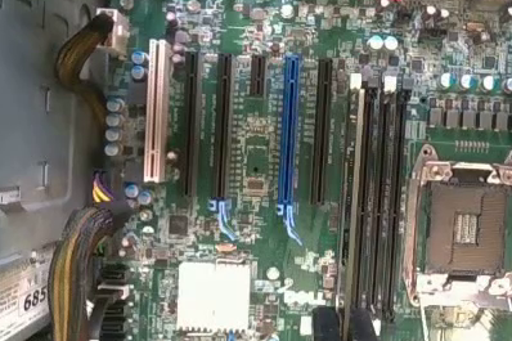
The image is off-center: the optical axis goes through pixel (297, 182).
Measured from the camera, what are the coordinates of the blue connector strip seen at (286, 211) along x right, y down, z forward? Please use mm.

[-7, 18, 308]

